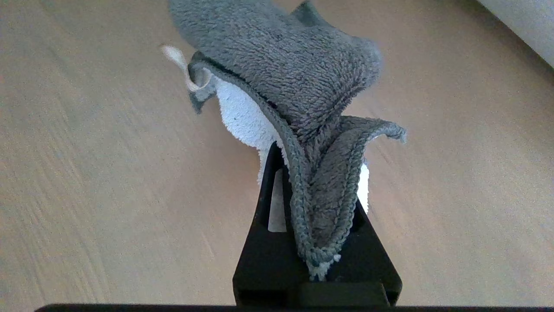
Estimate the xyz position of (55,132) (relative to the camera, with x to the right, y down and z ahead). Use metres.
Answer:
(-0.171, -0.021, 0.214)

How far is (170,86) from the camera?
9.01 inches

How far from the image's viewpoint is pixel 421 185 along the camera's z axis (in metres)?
0.280

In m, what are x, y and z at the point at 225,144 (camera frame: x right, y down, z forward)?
(-0.045, -0.013, 0.243)

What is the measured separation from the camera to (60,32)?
207mm

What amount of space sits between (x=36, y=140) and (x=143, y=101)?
3.28 inches

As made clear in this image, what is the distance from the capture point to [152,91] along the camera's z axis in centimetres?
22.6

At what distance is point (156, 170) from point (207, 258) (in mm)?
88

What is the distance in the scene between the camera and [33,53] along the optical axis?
0.674ft

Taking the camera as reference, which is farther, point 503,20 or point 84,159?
point 503,20

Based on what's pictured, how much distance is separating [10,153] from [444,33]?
0.385 metres

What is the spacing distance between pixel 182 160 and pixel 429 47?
0.829 feet

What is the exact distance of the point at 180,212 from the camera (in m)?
0.240

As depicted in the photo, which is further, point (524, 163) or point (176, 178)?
point (524, 163)

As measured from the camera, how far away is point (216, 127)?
24.0 cm

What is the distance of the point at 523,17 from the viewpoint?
0.945 ft
